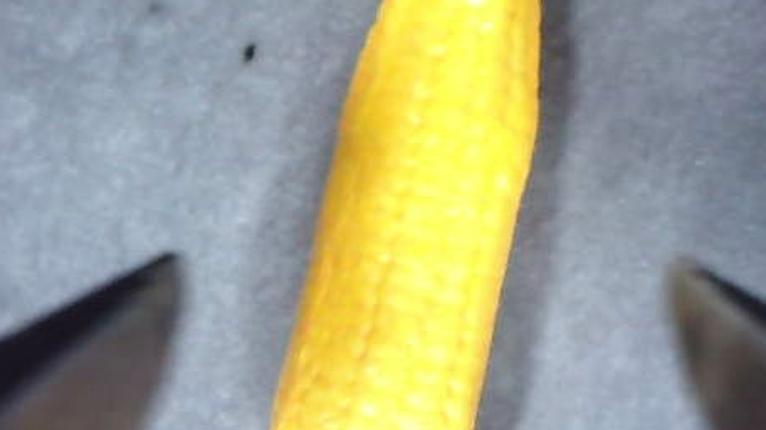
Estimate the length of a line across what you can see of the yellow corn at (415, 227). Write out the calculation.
Actual size ≈ 3.9 cm
Opposite edges: (322, 208), (509, 247)
Size in pixels = √((509 - 322)² + (247 - 208)²) = 191 px
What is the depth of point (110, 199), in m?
0.180
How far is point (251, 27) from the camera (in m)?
0.178
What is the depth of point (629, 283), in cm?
17.3
